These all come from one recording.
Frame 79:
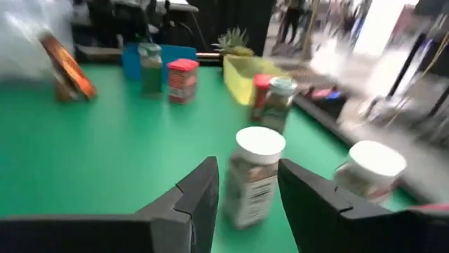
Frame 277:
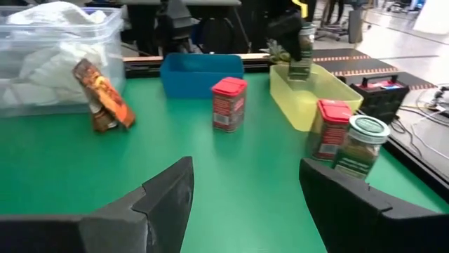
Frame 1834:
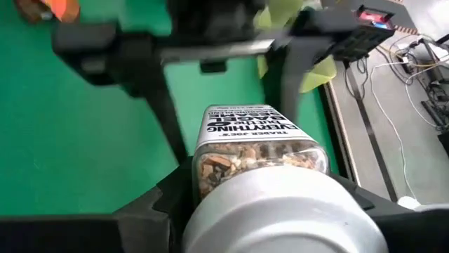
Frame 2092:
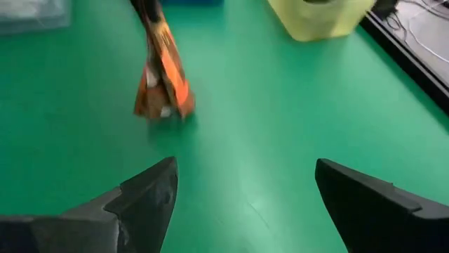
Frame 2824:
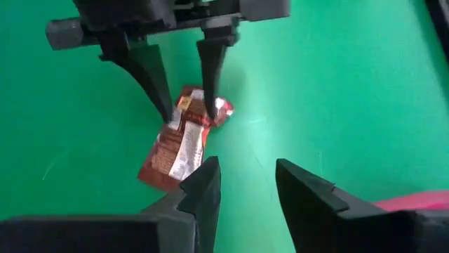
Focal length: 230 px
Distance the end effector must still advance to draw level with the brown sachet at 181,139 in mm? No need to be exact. Around 140mm.
